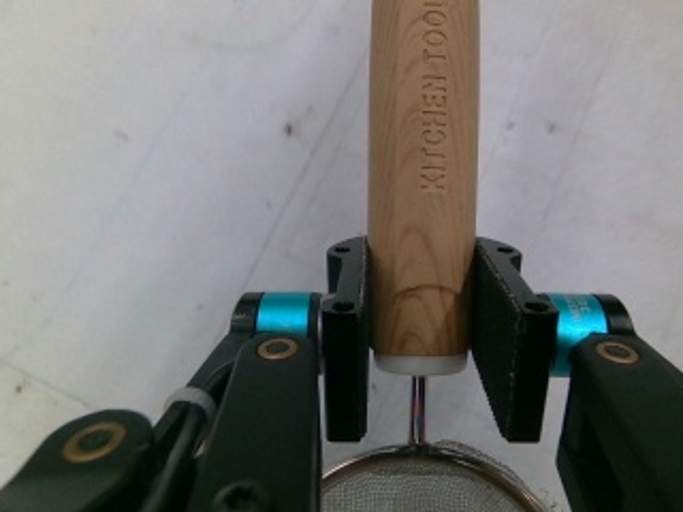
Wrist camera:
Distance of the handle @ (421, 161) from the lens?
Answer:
94 mm
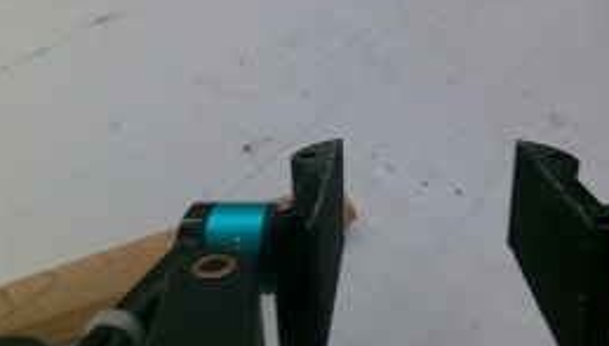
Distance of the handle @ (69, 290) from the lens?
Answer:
156 mm
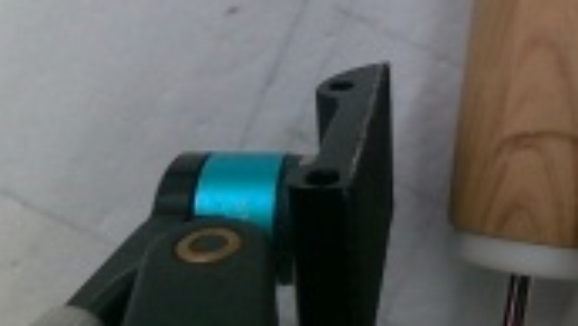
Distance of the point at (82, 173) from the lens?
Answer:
116 mm
